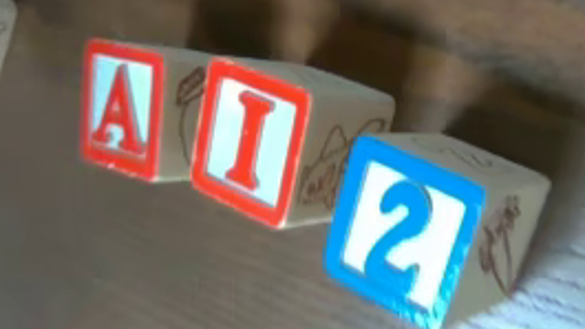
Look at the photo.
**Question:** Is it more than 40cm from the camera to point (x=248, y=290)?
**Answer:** no

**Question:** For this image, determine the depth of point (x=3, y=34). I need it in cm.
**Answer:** 27cm

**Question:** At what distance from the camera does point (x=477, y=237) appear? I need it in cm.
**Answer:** 12cm

